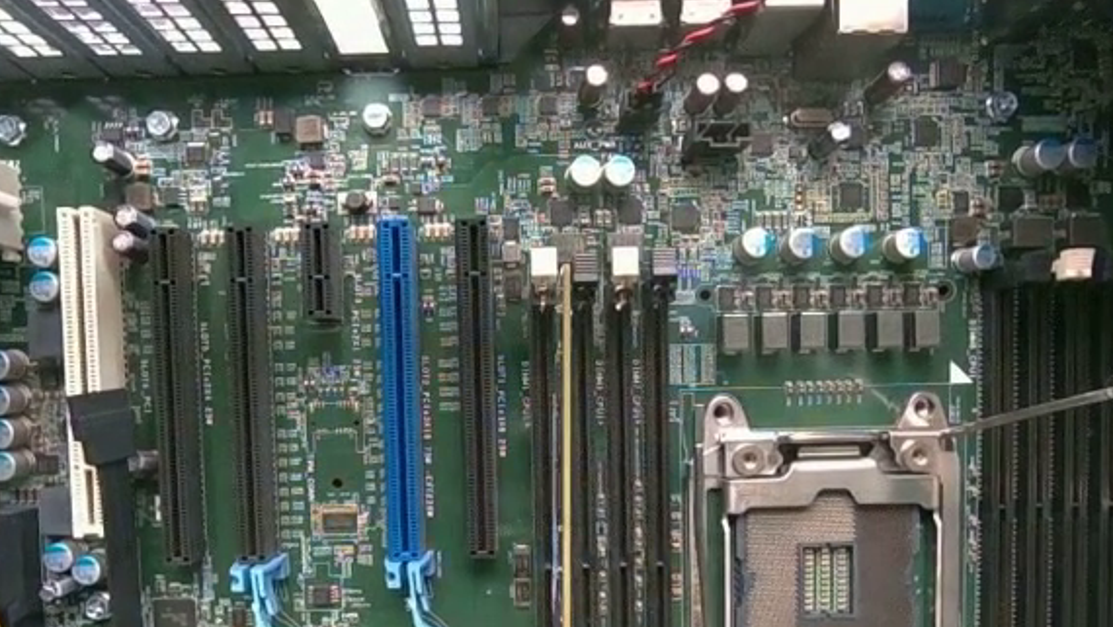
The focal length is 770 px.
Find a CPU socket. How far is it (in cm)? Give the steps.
Pixel: (823, 565)
Opposite edges: (689, 577), (958, 571)
Size in pixels = √((958 - 689)² + (577 - 571)²) = 269 px
Actual size ≈ 7.7 cm
Distance = focal length · actual size / size in pixels = 770 · 7.7 / 269 = 22.0 cm
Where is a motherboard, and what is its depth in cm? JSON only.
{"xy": [506, 362], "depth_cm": 21.3}
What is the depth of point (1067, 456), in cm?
21.2
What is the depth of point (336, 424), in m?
0.214
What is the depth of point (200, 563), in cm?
21.6
